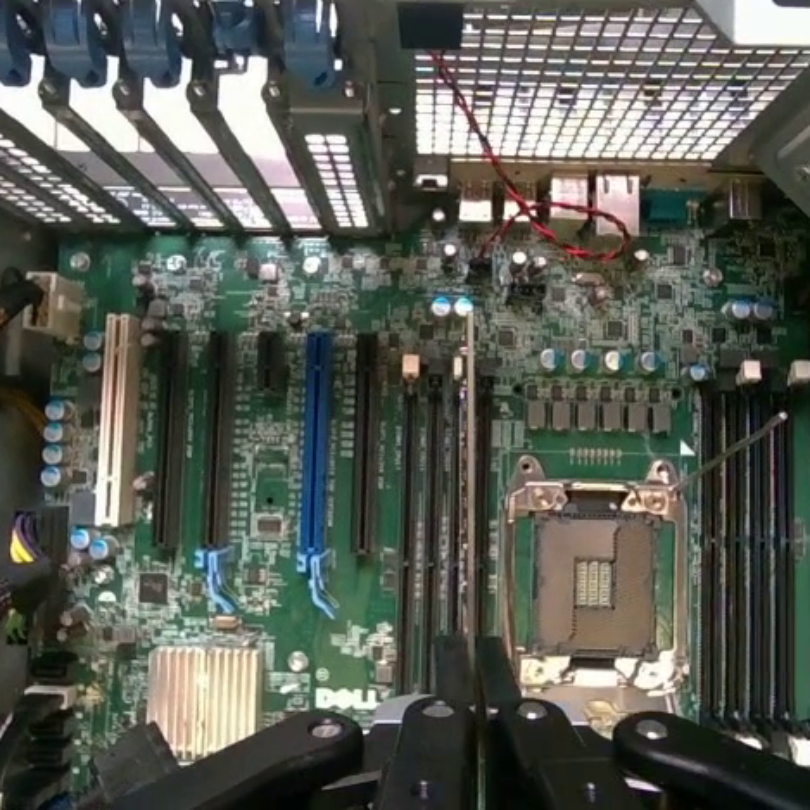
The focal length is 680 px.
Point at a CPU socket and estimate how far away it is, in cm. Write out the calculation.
Location: (593, 575)
Edge pixels: (594, 480), (594, 700)
Span in pixels = 700 − 480 = 220 px
Real span ≈ 8.8 cm
Depth = focal length × real span / span in pixels = 680 × 8.8 / 220 = 27.2 cm
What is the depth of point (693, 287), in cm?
29.0
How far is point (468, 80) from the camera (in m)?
0.20
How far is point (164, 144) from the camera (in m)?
0.21
